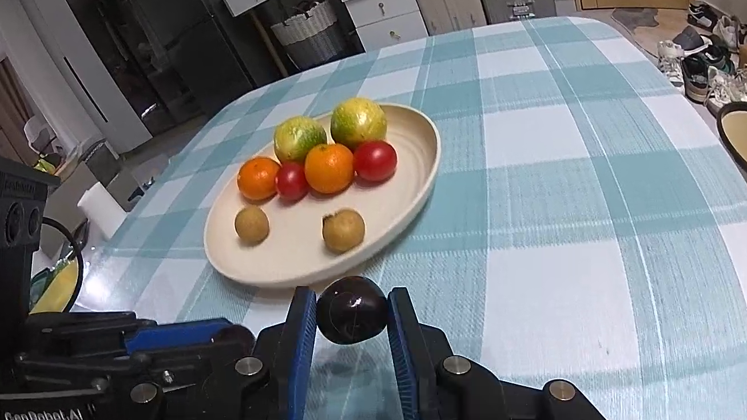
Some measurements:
Q1. If x runs from the photo's left edge rightward, is the white paper roll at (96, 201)'s x minus the red tomato at (376, 157)'s x negative?
A1. yes

Q2. If a second camera were placed far out along the first camera's view direction, facing back at it, which object would it see as closer, the red tomato at (376, 157) or the white paper roll?
A2. the white paper roll

Q3. Which direction, right or left in the image, do you nudge the white paper roll to move it farther from the red tomato at (376, 157)?
A3. left

